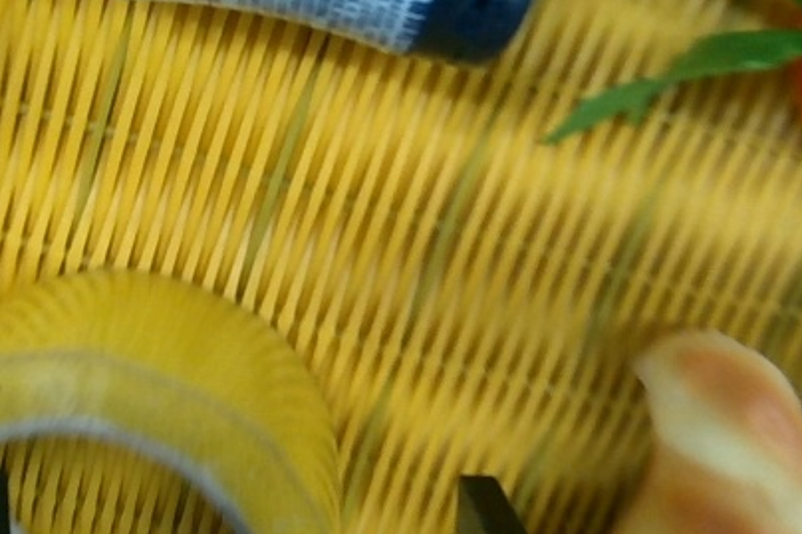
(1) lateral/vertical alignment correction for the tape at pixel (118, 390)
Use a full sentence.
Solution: Relative to where the gripper currently aims, the tape at pixel (118, 390) lies 0.023 meters left and 0.026 meters up.
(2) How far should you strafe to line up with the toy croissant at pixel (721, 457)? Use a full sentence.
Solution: Lining my fingers up with the toy croissant at pixel (721, 457) takes a sideways move of 0.108 meters right.
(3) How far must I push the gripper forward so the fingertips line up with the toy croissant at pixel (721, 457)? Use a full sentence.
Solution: To be level with the toy croissant at pixel (721, 457), the gripper must still advance 0.008 meters.
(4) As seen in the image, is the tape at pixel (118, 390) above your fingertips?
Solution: Yes.
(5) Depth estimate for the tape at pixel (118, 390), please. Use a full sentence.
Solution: The image puts the tape at pixel (118, 390) at a depth of 0.152 meters.
